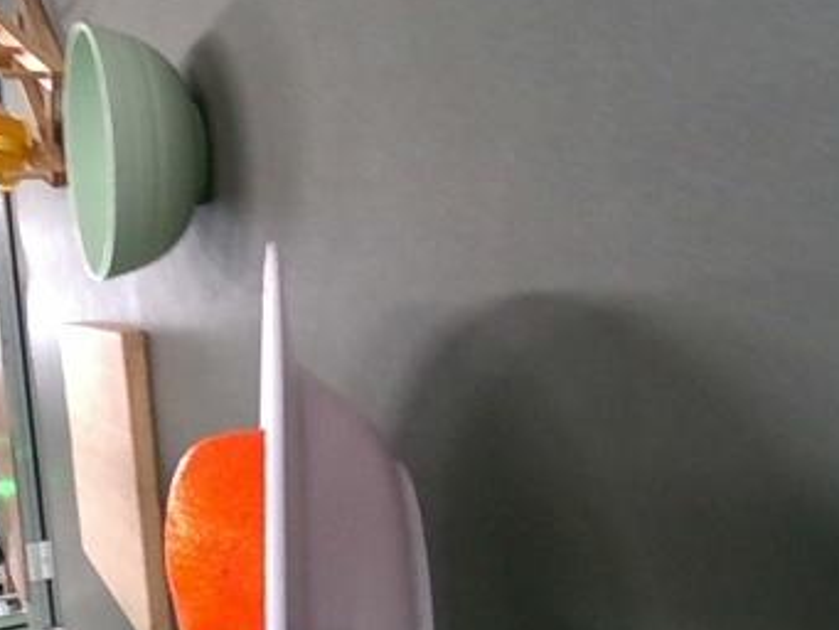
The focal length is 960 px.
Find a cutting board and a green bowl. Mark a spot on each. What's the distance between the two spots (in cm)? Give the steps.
Cutting board: pixel (107, 397), depth ≈ 76.5 cm
Green bowl: pixel (134, 134), depth ≈ 45.1 cm
Gap across the image ≈ 15.5 cm
Depth gap = 76.5 - 45.1 = 31.4 cm
Distance = sqrt(gap across the image^2 + depth gap^2) = sqrt(15.5^2 + 31.4^2) = 35.0 cm
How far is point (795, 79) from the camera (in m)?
0.169
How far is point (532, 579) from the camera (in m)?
0.260
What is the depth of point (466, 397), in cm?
28.3
